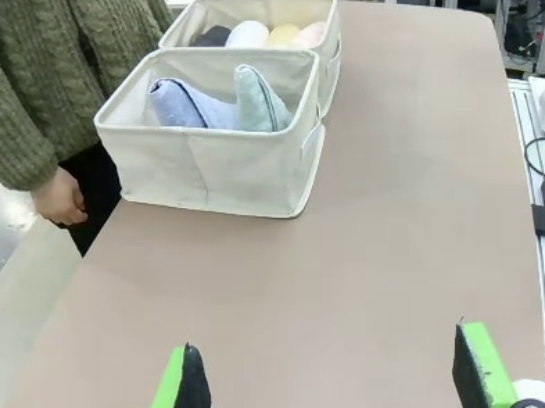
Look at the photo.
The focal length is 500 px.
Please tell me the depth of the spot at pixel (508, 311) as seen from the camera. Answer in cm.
54.1 centimetres
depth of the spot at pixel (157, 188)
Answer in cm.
69.5 centimetres
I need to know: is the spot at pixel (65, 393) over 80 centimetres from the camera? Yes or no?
no
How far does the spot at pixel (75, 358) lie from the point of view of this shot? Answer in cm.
54.5 centimetres
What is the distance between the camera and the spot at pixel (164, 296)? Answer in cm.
60.3 centimetres
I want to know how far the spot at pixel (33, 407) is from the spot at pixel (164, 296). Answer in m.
0.212 metres
